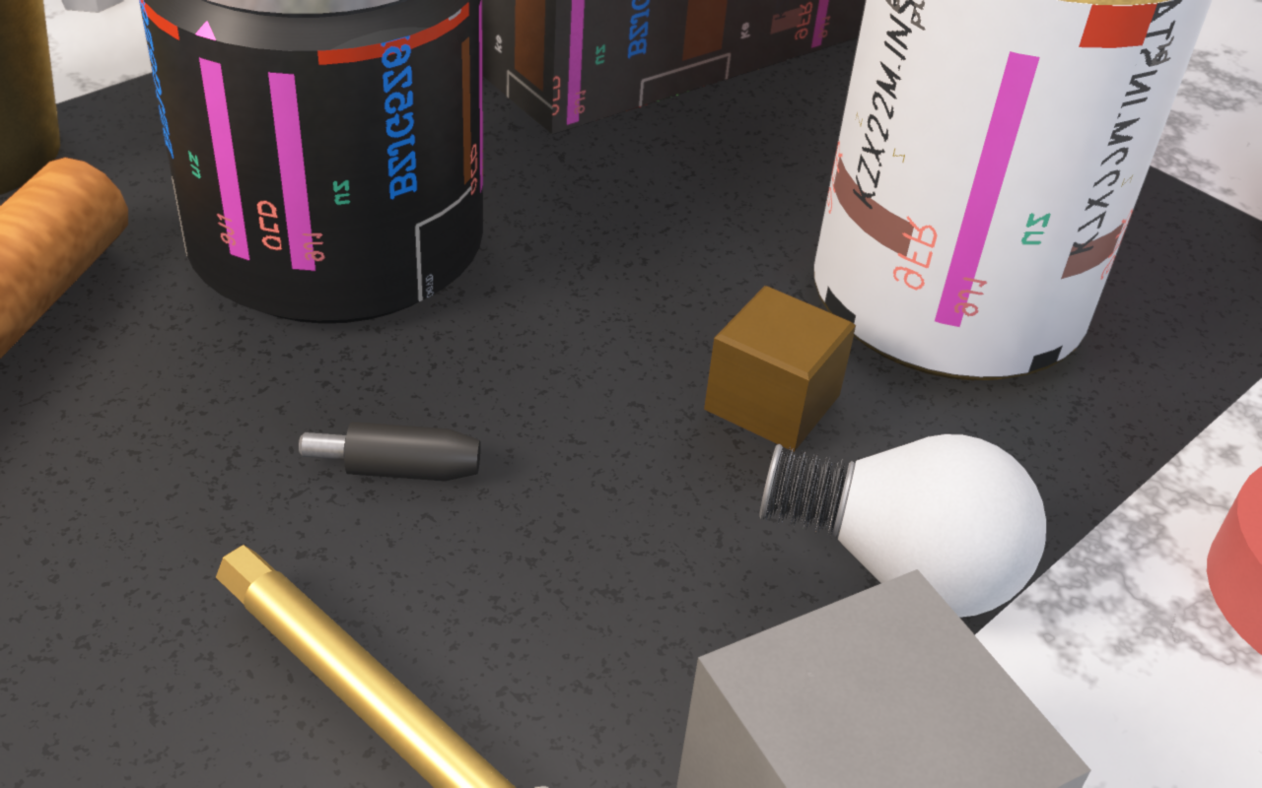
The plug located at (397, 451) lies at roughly thirty centimetres from the camera.
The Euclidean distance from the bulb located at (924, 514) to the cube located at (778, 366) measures six centimetres.
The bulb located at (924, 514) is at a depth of twenty-seven centimetres.
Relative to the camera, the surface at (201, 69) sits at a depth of thirty centimetres.
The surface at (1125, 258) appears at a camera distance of thirty-nine centimetres.
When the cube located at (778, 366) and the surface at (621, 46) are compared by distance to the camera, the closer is the cube located at (778, 366).
